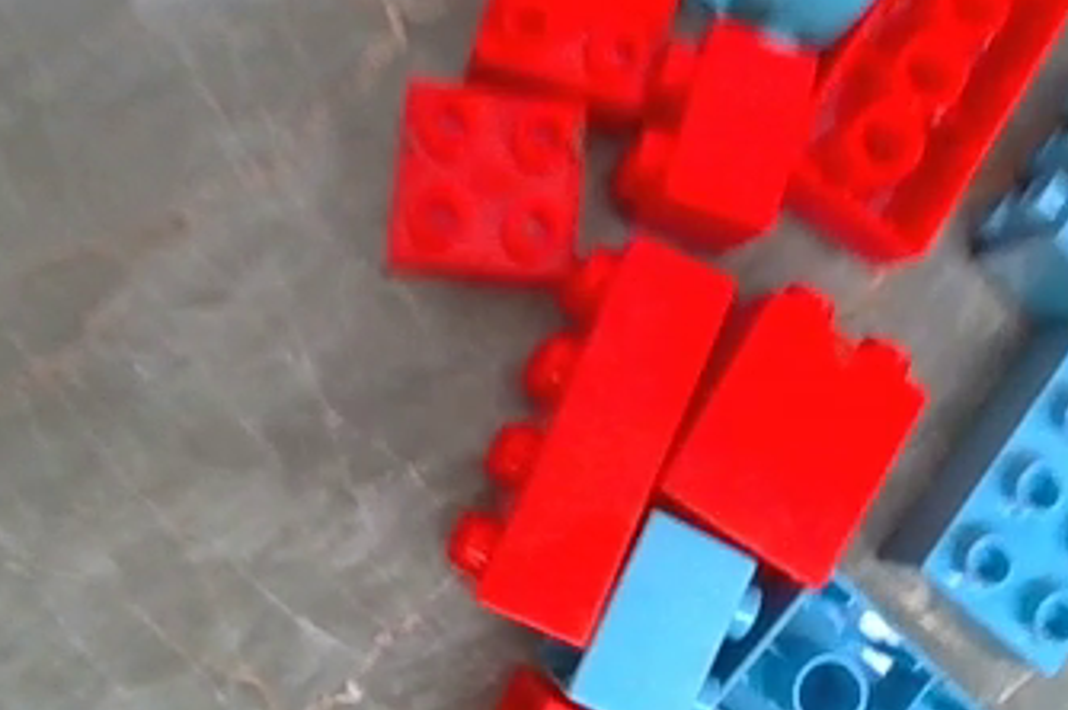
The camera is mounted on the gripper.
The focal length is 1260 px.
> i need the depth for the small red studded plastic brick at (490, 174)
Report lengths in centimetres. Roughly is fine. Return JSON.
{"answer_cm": 21}
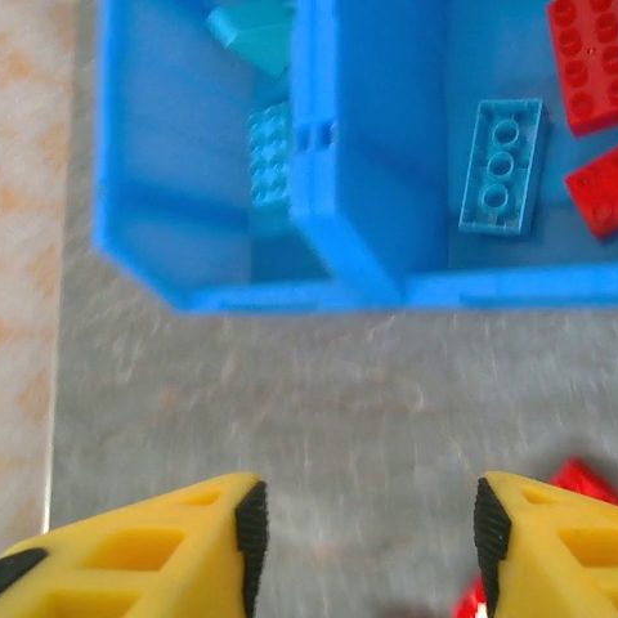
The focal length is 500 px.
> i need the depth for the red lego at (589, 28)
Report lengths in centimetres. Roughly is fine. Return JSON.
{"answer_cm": 23}
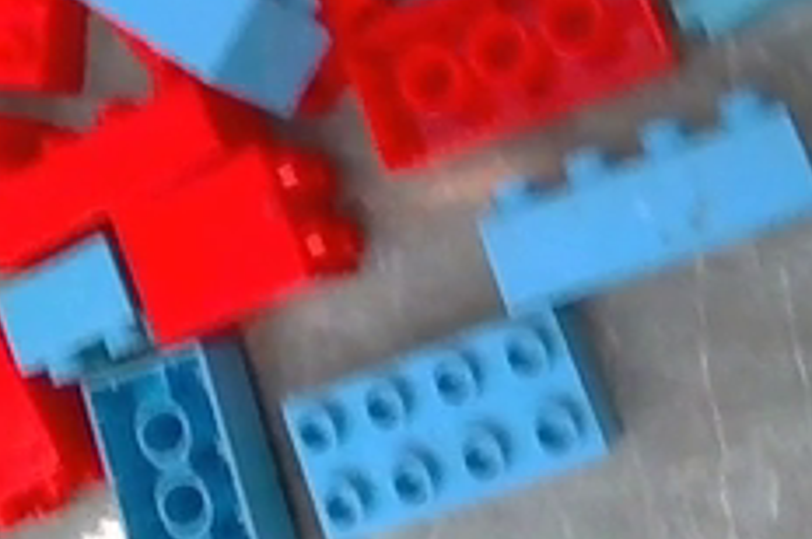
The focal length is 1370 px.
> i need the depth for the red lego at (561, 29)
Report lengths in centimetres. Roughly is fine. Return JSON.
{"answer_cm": 28}
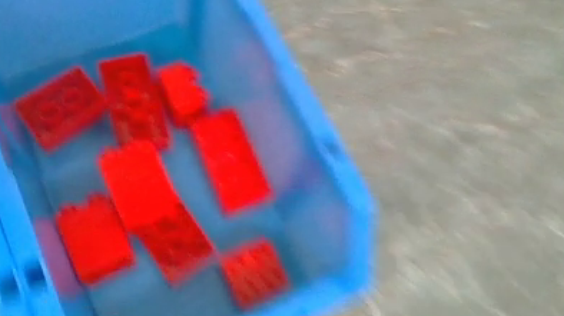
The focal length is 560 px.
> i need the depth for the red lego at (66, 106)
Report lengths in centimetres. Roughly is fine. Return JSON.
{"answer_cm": 35}
